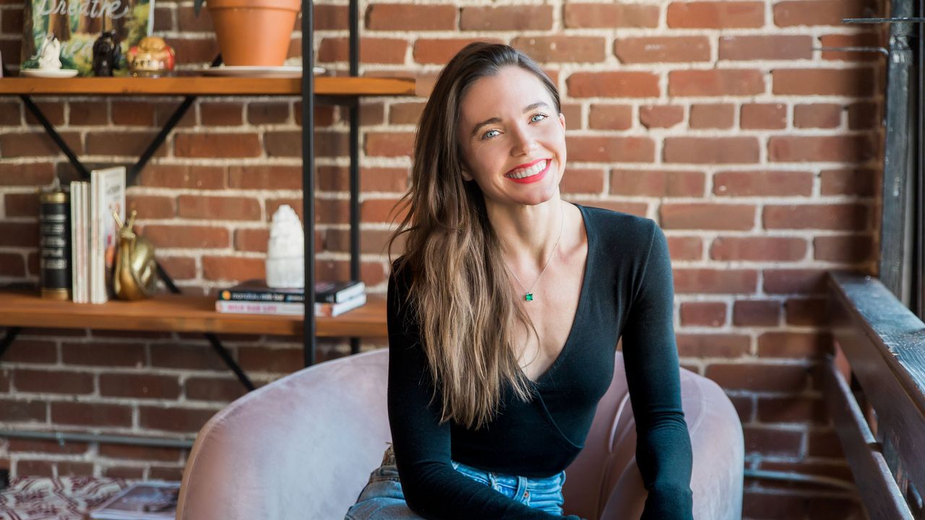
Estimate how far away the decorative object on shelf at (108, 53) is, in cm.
218.9
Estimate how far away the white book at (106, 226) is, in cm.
223.0
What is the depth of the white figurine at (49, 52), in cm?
217.2
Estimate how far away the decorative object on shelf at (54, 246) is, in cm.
225.2
